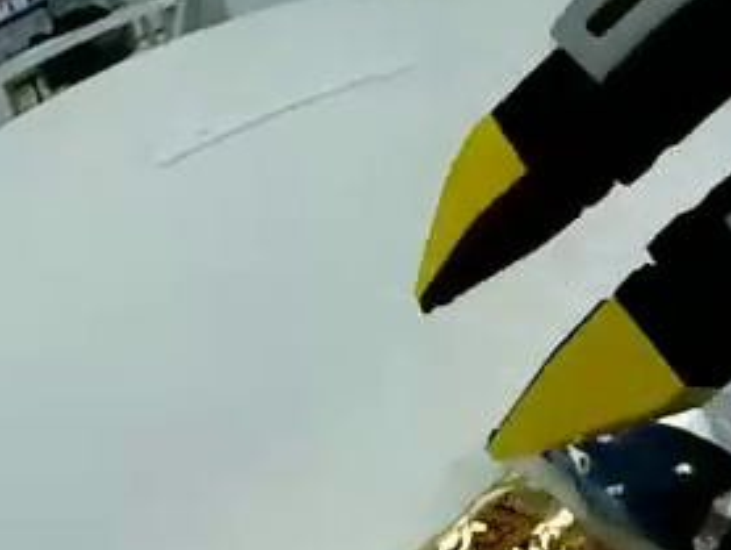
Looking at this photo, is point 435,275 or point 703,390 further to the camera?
point 435,275

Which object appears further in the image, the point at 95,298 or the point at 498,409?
the point at 95,298

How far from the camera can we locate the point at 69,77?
8.354ft

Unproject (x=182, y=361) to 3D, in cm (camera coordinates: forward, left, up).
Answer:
(21.1, 7.3, -3.1)

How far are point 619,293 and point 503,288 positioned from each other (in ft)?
0.405

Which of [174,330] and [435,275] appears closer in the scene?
[435,275]

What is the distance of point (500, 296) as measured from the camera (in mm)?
209

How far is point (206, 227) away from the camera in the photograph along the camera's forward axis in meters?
0.292

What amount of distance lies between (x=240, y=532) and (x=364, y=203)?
175mm

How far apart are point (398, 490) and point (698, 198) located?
0.219m

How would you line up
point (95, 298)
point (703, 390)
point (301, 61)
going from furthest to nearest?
1. point (301, 61)
2. point (95, 298)
3. point (703, 390)

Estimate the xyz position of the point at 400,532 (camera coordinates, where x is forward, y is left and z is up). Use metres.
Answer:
(0.139, -0.008, -0.069)

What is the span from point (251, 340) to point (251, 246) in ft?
0.227

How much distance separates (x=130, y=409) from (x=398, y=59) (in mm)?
411

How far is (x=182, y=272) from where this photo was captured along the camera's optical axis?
26.2 cm

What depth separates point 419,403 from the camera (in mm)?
173

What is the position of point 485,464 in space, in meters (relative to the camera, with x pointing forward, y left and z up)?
(0.151, -0.034, -0.054)

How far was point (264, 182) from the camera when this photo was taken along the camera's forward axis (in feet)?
1.054

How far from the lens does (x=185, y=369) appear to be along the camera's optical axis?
206 mm

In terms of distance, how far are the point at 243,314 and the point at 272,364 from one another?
3.5cm

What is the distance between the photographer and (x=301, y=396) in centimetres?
18.5

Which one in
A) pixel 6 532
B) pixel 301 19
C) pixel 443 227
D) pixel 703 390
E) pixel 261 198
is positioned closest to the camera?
pixel 703 390

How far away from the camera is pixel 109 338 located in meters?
0.233
